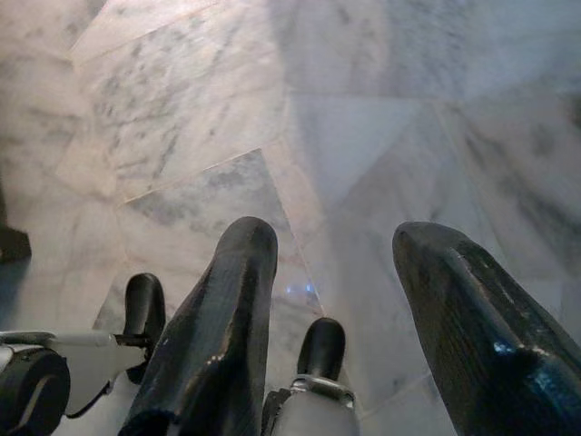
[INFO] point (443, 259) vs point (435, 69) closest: point (443, 259)
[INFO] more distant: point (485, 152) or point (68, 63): point (68, 63)
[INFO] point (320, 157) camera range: 67 cm
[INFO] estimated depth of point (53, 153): 74 cm
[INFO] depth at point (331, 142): 67 cm
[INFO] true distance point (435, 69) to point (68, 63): 73 cm
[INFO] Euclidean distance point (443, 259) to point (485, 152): 66 cm
